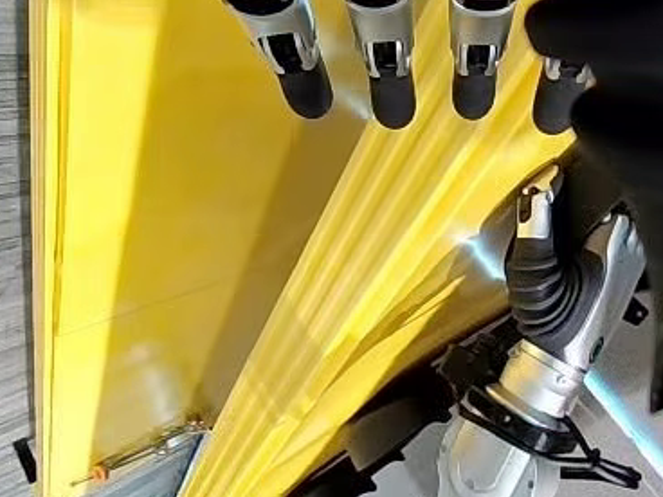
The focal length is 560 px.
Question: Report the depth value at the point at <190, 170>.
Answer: ~30.1 inches

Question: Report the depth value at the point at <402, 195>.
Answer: ~9.1 inches

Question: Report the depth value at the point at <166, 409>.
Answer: ~54.4 inches

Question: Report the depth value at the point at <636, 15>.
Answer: ~1.9 inches

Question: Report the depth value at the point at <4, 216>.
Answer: ~37.8 inches

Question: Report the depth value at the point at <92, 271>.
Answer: ~32.0 inches

